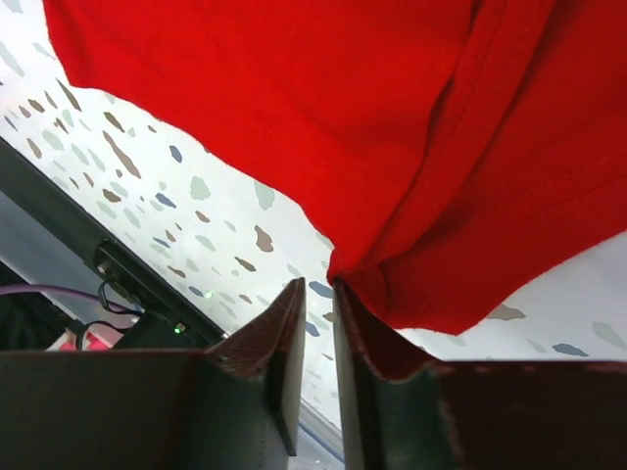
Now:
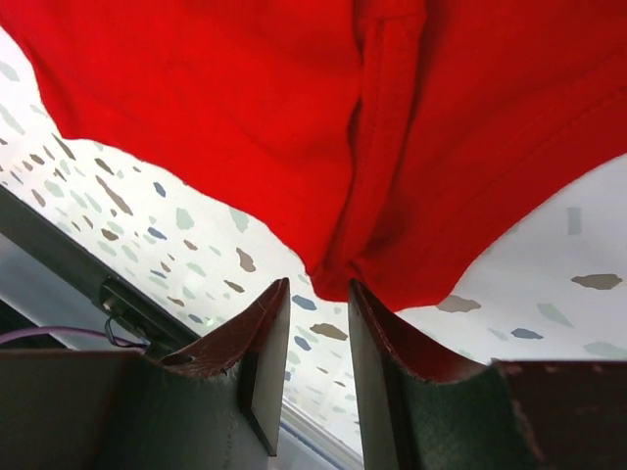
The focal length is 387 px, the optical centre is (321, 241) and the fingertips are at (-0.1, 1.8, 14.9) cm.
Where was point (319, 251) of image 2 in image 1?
[362, 243]
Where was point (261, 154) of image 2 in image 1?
[310, 128]
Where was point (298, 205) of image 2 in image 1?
[344, 189]
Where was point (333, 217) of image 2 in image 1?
[387, 209]
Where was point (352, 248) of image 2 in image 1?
[397, 243]
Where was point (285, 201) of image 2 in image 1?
[329, 183]
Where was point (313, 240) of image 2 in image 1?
[356, 229]
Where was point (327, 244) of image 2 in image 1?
[375, 236]
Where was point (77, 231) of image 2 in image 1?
[75, 188]
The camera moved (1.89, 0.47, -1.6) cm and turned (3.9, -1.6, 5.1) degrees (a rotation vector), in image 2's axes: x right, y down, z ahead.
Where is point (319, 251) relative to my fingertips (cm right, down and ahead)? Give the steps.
In image 1: (362, 243)
Lens distortion: small
Corrected for the turn = (362, 243) rotated by (-3.9, 1.6, -5.1) degrees = (374, 265)
Shift in x = 374 - 319 = 55 px
Pixels from centre = 374 - 321 = 53 px
Depth = (focal length * move right - pixels from centre * move ahead) / shift = (387 * 1.89 - 53 * (-1.6)) / 55 = (731.43 - (-84.8)) / 55 = 816.23 / 55 = 14.8 cm
Right of the camera = (x - centre x) * depth / focal length = (319 - 321) * 14.8 / 387 = -0.1 cm
Down from the camera = (y - centre y) * depth / focal length = (251 - 241) * 14.8 / 387 = 0.4 cm
From the fingertips = (right, down, depth) - fingertips = (-0.1, 0.4, 14.8) - (-0.1, 1.8, 14.9) = (0.0, -1.4, -0.1) cm
Between the fingers? maybe
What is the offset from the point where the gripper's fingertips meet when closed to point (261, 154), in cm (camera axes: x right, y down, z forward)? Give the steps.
In image 1: (310, 128)
Lens distortion: small
Corrected for the turn = (310, 128) rotated by (-3.9, 1.6, -5.1) degrees = (312, 157)
Shift in x = 312 - 261 = 51 px
Pixels from centre = 312 - 321 = -9 px
Depth = (focal length * move right - pixels from centre * move ahead) / shift = (387 * 1.89 - (-9) * (-1.6)) / 51 = (731.43 - 14.4) / 51 = 717.03 / 51 = 14.1 cm
Right of the camera = (x - centre x) * depth / focal length = (261 - 321) * 14.1 / 387 = -2.2 cm
Down from the camera = (y - centre y) * depth / focal length = (154 - 241) * 14.1 / 387 = -3.2 cm
From the fingertips = (right, down, depth) - fingertips = (-2.2, -3.2, 14.1) - (-0.1, 1.8, 14.9) = (-2.1, -5.0, -0.8) cm
Between the fingers? no
